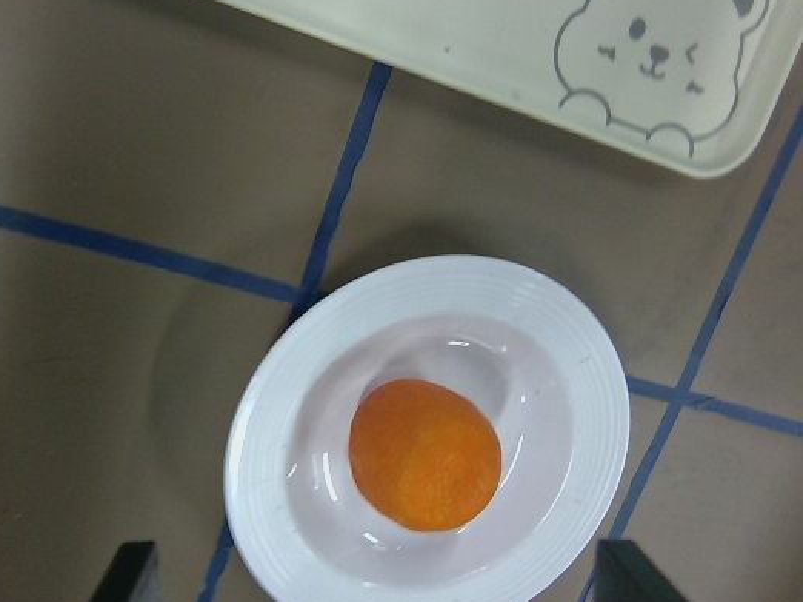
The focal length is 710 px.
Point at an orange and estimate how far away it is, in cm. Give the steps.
Location: (425, 451)
Opposite edges: (354, 417), (493, 494)
Apparent size = sqrt((493 - 354)^2 + (494 - 417)^2) = 159 px
Actual size ≈ 7.6 cm
Distance = focal length * actual size / apparent size = 710 * 7.6 / 159 = 33.9 cm
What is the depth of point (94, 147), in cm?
32.1
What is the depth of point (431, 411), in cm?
33.7
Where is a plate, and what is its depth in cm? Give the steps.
Location: (480, 325)
Opposite edges: (276, 599), (577, 299)
Apparent size = sqrt((577 - 276)^2 + (599 - 299)^2) = 425 px
Actual size ≈ 22.2 cm
Distance = focal length * actual size / apparent size = 710 * 22.2 / 425 = 37.1 cm
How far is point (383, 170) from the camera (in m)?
0.354
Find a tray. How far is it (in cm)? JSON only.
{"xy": [651, 43], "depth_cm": 36.5}
